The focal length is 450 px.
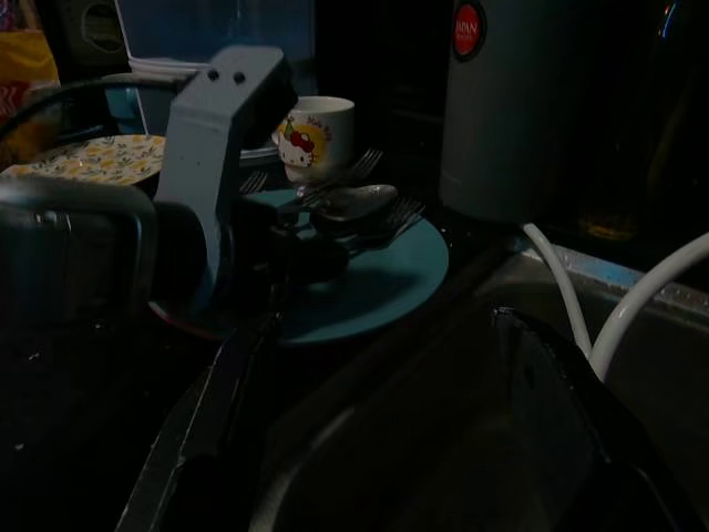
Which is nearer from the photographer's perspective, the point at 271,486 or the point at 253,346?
the point at 253,346

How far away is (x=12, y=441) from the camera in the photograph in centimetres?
19.6

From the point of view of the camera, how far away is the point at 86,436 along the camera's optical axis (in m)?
0.201

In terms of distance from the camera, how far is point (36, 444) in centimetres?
19.5

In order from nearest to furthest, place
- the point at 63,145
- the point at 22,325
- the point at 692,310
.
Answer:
the point at 22,325 → the point at 692,310 → the point at 63,145

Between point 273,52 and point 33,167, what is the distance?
1.479 ft

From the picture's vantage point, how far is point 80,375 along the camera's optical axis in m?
0.233

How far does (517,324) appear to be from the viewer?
0.318 ft

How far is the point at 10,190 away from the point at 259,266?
0.358ft

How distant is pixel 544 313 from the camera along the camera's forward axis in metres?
0.390

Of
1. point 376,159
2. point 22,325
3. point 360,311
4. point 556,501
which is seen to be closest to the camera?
point 556,501

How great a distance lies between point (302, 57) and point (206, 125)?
0.398 metres

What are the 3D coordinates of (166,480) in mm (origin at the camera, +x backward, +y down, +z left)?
(-62, 32, 27)

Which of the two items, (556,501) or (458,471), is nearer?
(556,501)

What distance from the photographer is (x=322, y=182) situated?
44.5 centimetres

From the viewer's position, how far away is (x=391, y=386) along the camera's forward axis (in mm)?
295

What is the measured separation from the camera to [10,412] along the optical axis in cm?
20.9

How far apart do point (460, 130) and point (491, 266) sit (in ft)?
0.414

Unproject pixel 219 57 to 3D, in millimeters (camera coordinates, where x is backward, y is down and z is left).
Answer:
(-221, -96, 67)

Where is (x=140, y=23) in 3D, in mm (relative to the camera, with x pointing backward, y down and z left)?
(-535, -271, 259)

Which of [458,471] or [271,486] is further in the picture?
[458,471]

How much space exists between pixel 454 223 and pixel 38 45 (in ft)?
1.763

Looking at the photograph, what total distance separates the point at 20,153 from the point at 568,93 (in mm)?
602
